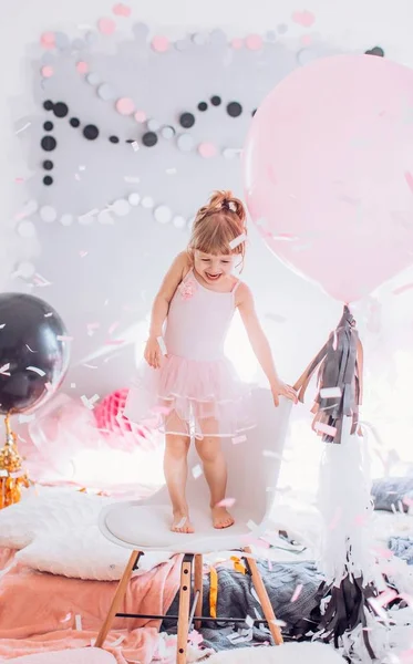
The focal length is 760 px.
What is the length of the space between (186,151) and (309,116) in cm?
150

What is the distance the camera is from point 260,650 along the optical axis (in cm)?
176

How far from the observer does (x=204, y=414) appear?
1.79 metres

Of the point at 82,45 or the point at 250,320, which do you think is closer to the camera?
the point at 250,320

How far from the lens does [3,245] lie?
10.2 ft

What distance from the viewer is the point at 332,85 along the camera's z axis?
5.40 ft

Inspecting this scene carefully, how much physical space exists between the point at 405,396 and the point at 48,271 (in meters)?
1.56

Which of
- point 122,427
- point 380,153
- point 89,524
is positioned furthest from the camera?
point 122,427

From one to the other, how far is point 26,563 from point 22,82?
193 cm

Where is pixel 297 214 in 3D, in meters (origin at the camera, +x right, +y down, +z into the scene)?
(0.20, -0.26, 1.68)

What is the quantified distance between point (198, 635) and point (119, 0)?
2.39 metres

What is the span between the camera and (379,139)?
63.3 inches

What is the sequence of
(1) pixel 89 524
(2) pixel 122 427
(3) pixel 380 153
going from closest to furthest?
1. (3) pixel 380 153
2. (1) pixel 89 524
3. (2) pixel 122 427

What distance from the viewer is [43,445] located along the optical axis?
3084mm

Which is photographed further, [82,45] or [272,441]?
[82,45]

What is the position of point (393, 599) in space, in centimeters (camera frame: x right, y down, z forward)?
(51, 72, 205)

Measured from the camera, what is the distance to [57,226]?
3.12 metres

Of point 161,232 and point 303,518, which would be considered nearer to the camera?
point 303,518

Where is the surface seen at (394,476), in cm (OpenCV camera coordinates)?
(74, 57, 299)

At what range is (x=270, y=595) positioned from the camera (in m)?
2.05

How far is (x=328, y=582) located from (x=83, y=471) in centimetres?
139

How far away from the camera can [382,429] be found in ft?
10.2

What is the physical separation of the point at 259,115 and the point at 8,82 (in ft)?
5.46
